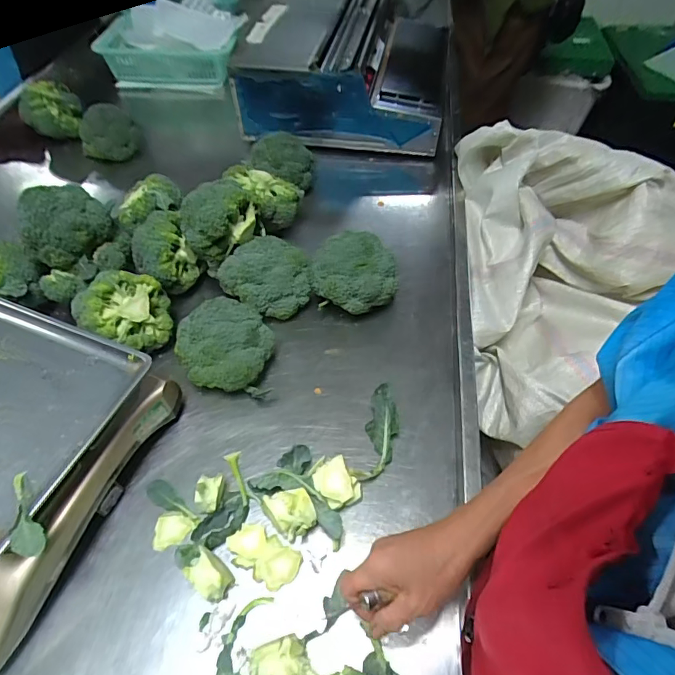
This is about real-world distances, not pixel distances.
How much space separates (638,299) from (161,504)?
0.881 meters

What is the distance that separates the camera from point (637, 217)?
809 mm

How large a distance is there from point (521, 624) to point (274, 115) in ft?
3.051

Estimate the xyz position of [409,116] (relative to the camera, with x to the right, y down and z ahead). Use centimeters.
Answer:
(15.2, -46.4, 96.3)

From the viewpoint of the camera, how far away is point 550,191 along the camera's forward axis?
2.966 ft

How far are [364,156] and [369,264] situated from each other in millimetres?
459

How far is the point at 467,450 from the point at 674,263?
58.4cm

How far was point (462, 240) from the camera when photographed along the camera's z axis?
82.9 cm

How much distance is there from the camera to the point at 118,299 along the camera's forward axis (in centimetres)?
62.8

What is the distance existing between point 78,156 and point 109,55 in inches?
11.71

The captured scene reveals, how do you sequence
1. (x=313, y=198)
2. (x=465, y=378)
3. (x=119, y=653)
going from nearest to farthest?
(x=119, y=653)
(x=465, y=378)
(x=313, y=198)

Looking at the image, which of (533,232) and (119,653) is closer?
(119,653)

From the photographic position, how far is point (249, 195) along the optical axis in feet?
2.241

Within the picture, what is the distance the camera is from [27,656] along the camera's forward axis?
458mm

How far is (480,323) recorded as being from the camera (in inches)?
29.23

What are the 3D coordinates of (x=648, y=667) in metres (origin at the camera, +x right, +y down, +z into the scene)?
(0.113, 0.119, 0.166)

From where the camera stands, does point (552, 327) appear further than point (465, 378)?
Yes

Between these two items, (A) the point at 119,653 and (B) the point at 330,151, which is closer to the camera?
(A) the point at 119,653

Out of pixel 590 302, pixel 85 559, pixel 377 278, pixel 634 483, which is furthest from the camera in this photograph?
pixel 590 302

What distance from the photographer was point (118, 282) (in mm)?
624

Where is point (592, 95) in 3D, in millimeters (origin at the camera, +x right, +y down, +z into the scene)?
(952, -906, 1721)

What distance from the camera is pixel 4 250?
65.5 cm

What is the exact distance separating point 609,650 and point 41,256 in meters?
0.717
